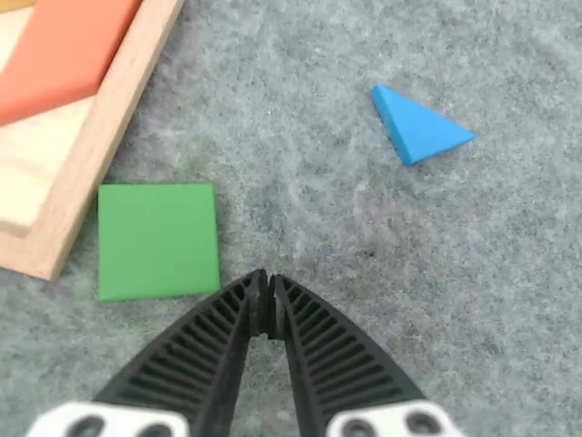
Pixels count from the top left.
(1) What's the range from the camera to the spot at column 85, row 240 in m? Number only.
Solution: 0.136
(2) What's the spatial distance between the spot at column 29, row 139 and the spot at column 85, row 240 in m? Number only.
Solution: 0.038
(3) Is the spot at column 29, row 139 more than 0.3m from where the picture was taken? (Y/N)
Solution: N.
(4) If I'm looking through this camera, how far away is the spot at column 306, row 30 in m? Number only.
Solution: 0.173
